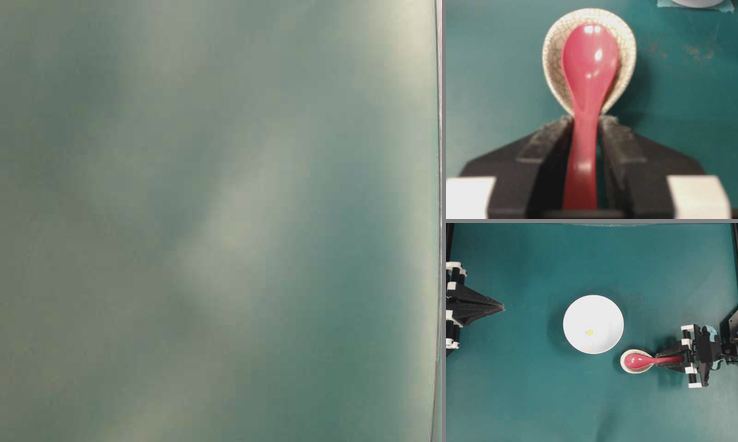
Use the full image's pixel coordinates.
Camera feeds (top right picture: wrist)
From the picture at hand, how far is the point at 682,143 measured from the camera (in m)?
0.195

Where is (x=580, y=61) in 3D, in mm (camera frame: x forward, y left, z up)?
(202, 7, 36)

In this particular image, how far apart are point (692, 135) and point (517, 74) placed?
0.132 meters

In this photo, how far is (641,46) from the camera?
0.775ft

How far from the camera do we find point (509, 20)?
0.824 ft

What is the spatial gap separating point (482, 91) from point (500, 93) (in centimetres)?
1.3

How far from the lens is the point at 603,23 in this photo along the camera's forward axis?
0.212 metres

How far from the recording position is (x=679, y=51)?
23.4cm

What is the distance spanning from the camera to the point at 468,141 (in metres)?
0.195

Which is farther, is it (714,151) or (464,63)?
(464,63)

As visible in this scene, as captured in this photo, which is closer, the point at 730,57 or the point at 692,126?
the point at 692,126

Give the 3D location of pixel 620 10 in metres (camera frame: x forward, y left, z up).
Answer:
(0.257, -0.026, 0.089)

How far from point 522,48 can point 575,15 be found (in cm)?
5.2

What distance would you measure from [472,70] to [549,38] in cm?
6.7

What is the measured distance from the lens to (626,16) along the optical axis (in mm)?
253

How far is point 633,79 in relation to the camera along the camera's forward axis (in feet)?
0.723

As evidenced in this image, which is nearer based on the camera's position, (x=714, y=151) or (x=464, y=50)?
(x=714, y=151)

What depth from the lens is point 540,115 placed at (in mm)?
205

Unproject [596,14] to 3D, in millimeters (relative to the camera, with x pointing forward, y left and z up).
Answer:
(213, -4, 71)

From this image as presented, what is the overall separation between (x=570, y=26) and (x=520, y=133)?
0.275 feet

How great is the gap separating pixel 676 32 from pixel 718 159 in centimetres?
11.1
